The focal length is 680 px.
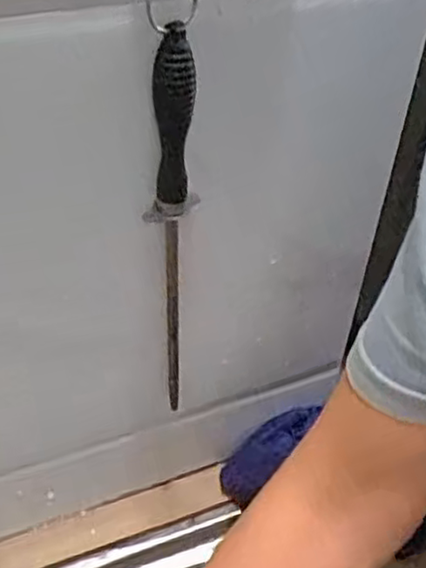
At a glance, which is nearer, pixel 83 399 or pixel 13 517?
pixel 83 399

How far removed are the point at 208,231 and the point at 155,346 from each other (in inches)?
3.33

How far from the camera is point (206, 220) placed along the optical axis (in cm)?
38.0

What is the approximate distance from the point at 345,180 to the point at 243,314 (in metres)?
0.11

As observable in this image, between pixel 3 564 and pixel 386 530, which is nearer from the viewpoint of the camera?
pixel 386 530

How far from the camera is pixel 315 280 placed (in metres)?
0.45

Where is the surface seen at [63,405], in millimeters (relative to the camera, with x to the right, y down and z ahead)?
(-92, 75, 428)

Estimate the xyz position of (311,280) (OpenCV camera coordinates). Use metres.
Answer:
(0.064, -0.002, 0.444)

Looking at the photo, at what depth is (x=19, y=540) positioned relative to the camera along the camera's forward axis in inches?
19.96

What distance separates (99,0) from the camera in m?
0.27

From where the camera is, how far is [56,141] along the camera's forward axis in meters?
0.31

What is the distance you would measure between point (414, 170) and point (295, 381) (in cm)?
19.0

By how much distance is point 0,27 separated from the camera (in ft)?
0.86

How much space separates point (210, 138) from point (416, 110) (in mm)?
124

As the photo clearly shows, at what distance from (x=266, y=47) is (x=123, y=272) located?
0.465ft

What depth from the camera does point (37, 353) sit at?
15.22 inches

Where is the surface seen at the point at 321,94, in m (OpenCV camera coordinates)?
(0.056, -0.098, 0.348)

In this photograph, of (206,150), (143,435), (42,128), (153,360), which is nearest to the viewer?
(42,128)

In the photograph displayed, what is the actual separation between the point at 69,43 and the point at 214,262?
6.40 inches

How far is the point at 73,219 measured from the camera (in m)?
0.35

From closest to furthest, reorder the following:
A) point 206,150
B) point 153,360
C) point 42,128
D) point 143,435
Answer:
point 42,128
point 206,150
point 153,360
point 143,435

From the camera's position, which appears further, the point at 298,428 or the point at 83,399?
the point at 298,428

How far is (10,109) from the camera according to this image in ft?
0.96
